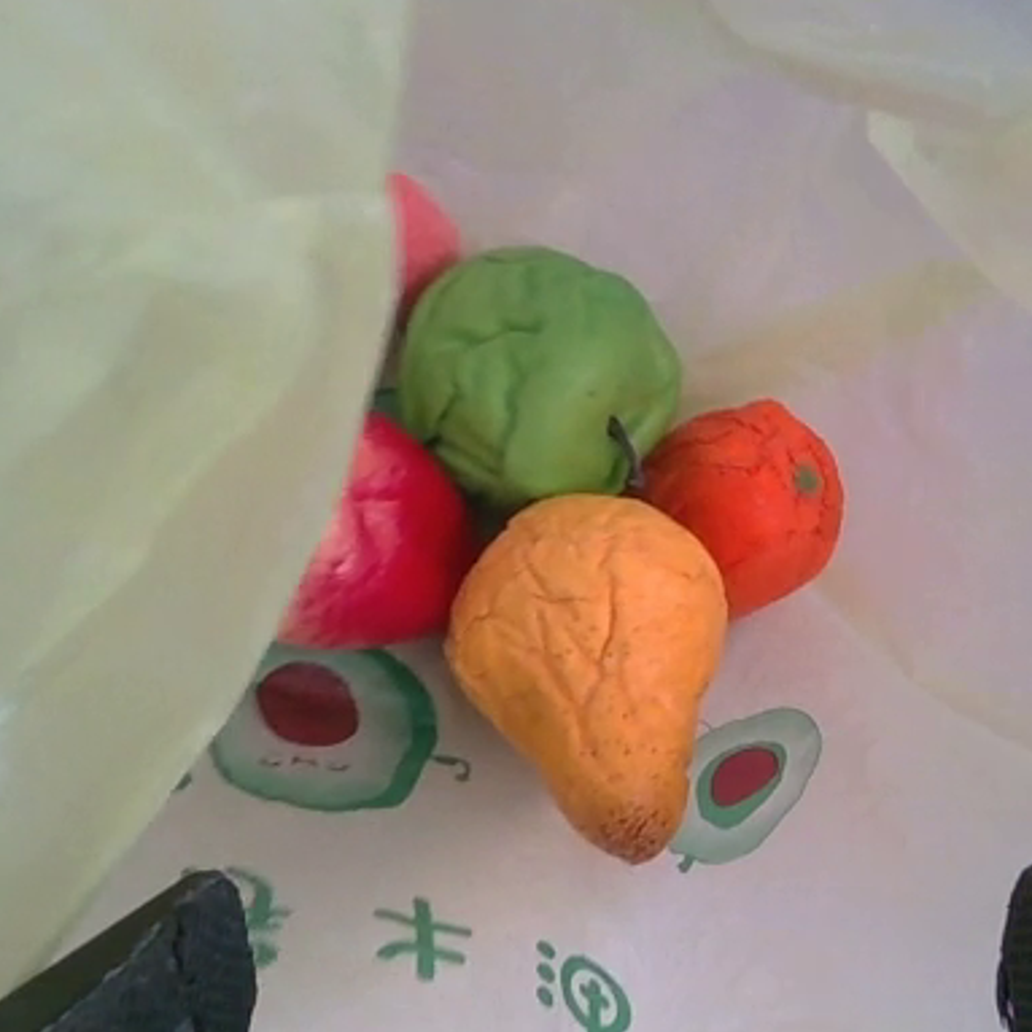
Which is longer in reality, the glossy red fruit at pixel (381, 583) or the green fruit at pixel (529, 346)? The green fruit
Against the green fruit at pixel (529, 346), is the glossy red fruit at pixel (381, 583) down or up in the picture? Down
